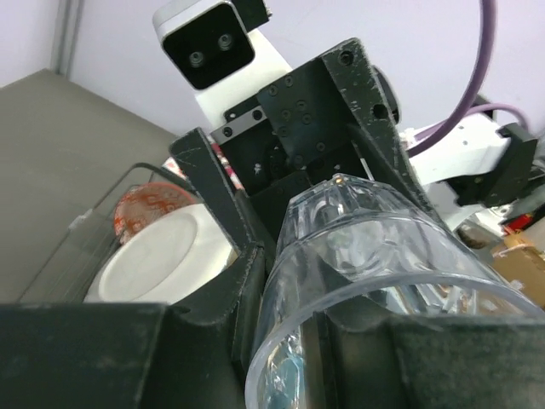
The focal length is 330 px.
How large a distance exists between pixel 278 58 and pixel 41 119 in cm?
59.3

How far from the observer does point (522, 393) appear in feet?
0.094

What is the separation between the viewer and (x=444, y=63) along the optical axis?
2.210 feet

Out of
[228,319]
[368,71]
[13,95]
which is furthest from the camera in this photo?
[13,95]

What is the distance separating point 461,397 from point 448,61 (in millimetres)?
788

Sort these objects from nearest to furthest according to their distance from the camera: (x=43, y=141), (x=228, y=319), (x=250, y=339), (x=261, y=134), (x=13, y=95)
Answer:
(x=228, y=319)
(x=250, y=339)
(x=261, y=134)
(x=43, y=141)
(x=13, y=95)

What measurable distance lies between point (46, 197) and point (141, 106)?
0.370 m

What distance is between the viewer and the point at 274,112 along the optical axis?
0.186 meters

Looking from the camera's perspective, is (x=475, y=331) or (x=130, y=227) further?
(x=130, y=227)

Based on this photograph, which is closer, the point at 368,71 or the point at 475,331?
the point at 475,331

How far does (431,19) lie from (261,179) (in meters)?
0.621

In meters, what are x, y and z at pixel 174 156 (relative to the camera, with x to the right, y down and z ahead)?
(-0.055, -0.026, 0.179)

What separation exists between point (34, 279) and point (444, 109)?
0.807 metres

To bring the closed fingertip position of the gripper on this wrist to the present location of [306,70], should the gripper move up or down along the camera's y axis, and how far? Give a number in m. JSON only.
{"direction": "up", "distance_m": 0.092}

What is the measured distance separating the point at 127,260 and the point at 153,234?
0.043 meters

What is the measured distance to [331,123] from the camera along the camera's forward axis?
187mm

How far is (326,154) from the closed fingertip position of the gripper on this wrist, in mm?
73

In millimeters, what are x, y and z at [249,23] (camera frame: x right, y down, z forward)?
(-14, -97, 176)

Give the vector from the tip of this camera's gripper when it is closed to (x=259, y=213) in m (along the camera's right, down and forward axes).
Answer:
(-0.011, -0.014, 0.051)

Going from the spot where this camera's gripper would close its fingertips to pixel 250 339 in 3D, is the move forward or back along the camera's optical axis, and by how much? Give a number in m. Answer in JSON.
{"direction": "back", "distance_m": 0.060}

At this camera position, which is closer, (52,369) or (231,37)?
(52,369)

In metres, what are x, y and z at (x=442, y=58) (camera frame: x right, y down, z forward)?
(0.336, -0.297, 0.668)

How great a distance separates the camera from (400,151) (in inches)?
6.01

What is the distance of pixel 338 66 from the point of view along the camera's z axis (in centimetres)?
16.7

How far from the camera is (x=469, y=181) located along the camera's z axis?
41.0cm

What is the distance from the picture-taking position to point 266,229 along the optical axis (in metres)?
0.200

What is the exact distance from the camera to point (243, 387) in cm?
7.8
